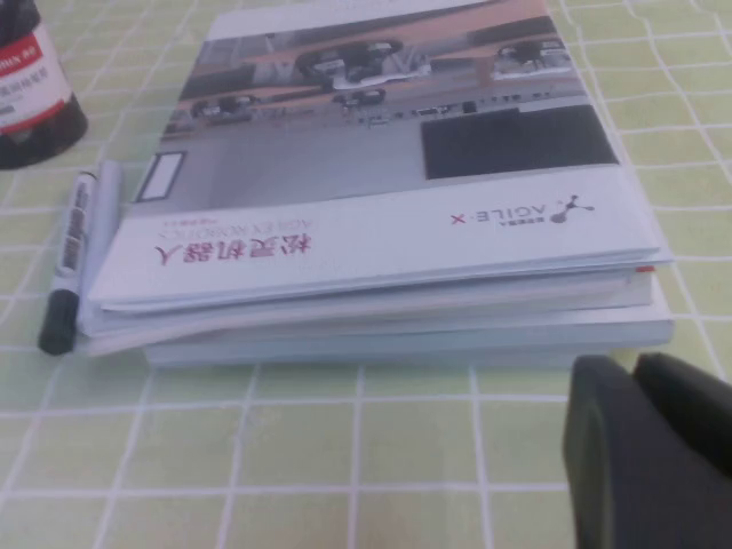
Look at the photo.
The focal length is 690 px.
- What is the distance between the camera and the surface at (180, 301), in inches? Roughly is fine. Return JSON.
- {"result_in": 10}
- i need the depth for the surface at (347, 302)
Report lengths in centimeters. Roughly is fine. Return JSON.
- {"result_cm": 26}
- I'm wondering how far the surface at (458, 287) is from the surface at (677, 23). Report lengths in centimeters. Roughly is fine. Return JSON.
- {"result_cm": 37}
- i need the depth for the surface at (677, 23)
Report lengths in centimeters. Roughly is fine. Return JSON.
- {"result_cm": 51}
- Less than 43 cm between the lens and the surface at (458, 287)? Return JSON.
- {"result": true}
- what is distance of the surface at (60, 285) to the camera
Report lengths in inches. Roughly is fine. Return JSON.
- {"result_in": 14}
